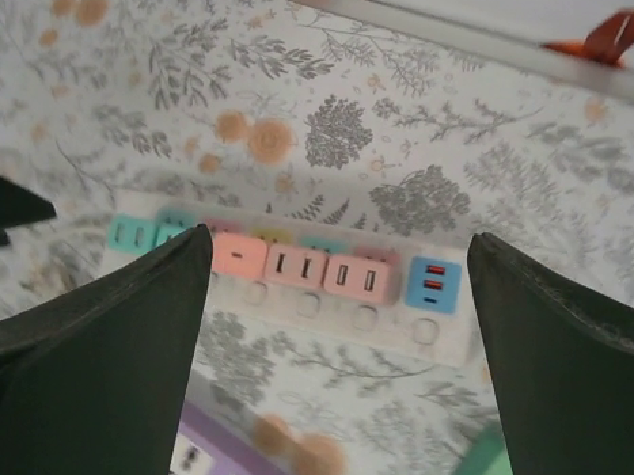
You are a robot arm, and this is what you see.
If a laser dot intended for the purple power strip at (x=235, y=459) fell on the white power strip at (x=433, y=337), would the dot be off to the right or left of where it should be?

Right.

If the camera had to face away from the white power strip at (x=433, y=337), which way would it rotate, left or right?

Left.

